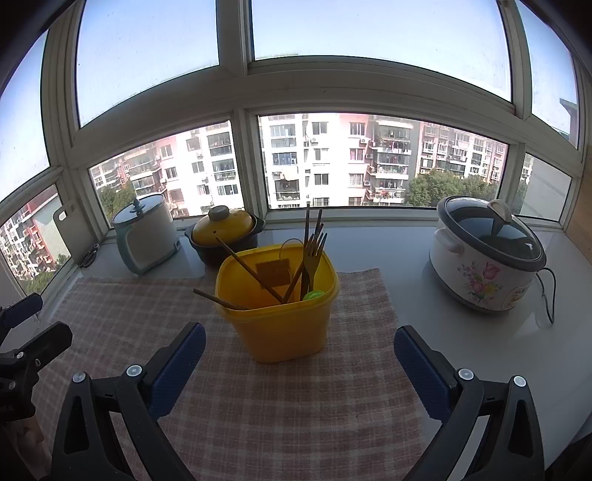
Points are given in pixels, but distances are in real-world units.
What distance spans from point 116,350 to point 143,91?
642mm

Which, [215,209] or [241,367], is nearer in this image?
[241,367]

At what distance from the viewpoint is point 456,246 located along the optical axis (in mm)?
323

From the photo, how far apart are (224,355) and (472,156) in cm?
86.1

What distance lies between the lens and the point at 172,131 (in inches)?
19.20

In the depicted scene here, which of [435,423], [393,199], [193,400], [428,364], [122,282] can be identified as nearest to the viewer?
[428,364]

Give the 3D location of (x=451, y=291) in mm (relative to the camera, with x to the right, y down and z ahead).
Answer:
(299, 65, 367)

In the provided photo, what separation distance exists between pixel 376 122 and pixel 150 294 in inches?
27.95

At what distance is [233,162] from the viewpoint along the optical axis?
1.911 feet

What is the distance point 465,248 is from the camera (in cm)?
31.0

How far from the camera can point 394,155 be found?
21.99 inches

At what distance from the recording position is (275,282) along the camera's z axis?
1.149 feet

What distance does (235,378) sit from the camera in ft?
0.99

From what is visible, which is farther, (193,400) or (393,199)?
(393,199)

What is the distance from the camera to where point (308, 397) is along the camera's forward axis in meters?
0.27

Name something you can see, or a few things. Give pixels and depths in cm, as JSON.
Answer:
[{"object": "checked cloth", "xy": [147, 307], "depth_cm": 41.5}]

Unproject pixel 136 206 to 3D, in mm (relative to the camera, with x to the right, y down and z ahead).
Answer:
(-431, -137, 484)

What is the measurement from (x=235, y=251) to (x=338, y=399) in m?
0.35
